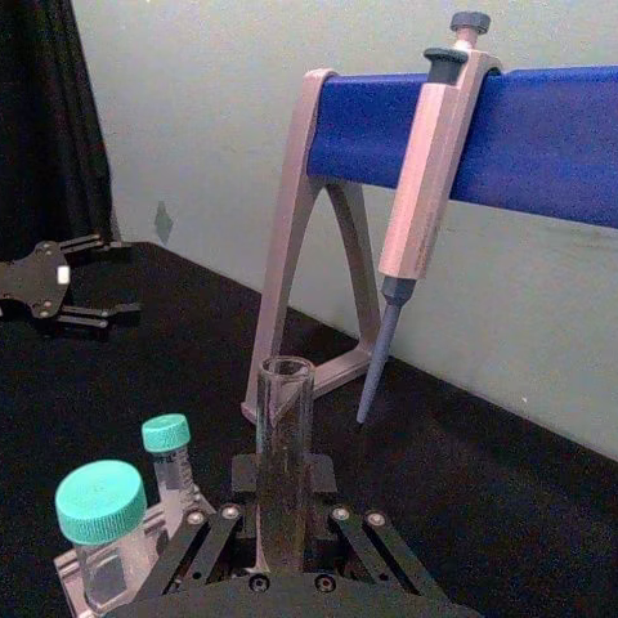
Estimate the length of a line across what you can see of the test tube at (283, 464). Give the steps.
Physical size ~ 1.4 cm
Opposite edges: (258, 463), (308, 465)
Size in the image = sqrt((308 - 258)**2 + (465 - 463)**2) = 50 px
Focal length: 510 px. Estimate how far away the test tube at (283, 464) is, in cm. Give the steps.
Distance from the camera = focal length * physical size / size in the image = 510 * 1.4 / 50 = 14.3 cm
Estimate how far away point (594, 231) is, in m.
0.343
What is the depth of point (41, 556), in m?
0.317
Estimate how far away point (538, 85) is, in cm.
24.1
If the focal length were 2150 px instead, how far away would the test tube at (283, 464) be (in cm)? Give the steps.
Distance from the camera = focal length * physical size / size in the image = 2150 * 1.4 / 50 = 60.2 cm
